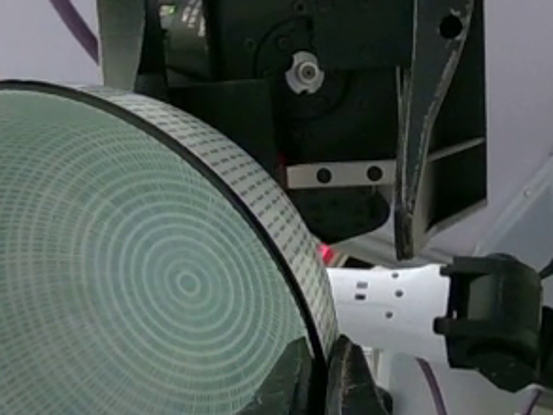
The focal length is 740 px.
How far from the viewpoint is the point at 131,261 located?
7.56 inches

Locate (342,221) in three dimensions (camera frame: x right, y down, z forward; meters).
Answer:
(0.027, 0.006, 0.298)

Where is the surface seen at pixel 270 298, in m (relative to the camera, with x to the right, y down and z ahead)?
(-0.001, 0.021, 0.172)

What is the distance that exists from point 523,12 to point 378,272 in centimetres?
30.4

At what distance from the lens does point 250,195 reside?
134 millimetres

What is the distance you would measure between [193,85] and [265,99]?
30 millimetres

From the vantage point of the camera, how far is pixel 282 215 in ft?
0.456

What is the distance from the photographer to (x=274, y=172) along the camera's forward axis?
0.286 metres

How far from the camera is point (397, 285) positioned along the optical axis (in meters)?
0.552

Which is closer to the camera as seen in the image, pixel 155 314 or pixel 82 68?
pixel 155 314

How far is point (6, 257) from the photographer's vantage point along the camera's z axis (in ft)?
0.621

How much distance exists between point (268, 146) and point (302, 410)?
0.618 ft

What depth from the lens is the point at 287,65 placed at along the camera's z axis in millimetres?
292

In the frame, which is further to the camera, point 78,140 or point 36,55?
point 36,55

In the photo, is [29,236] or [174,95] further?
[174,95]

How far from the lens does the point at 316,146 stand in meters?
0.295

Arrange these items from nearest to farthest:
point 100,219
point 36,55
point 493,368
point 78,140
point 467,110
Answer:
point 78,140 < point 100,219 < point 467,110 < point 493,368 < point 36,55

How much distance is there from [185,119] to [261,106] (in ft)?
0.481

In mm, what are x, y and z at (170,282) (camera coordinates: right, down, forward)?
(-26, 19, 191)

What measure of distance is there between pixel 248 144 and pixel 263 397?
188 millimetres

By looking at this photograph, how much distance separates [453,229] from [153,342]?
0.753 m

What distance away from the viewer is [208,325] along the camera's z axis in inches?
7.50

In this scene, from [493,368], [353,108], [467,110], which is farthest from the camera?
[493,368]
